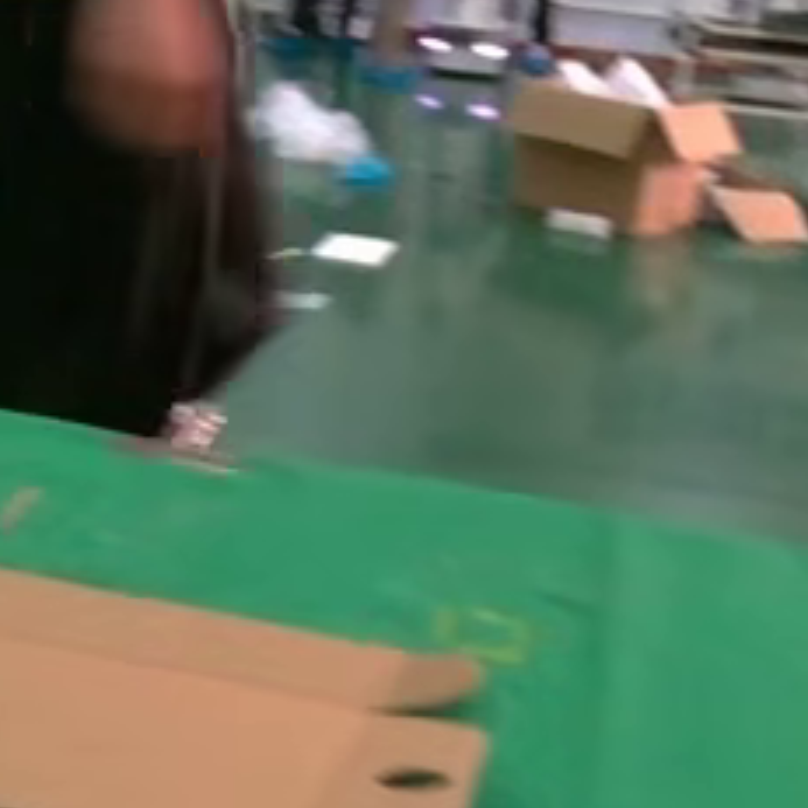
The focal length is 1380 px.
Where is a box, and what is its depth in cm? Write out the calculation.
Pixel: (613, 159)
Endpoints: (517, 149), (704, 175)
Size in pixels = sqrt((704 - 517)^2 + (175 - 149)^2) = 189 px
Real size ≈ 55.9 cm
Distance = focal length * real size / size in pixels = 1380 * 55.9 / 189 = 408.2 cm
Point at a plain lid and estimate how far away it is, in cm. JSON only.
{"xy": [208, 767], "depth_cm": 45.3}
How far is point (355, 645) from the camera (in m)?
0.590
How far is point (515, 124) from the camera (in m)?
4.131
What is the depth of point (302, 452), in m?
2.598
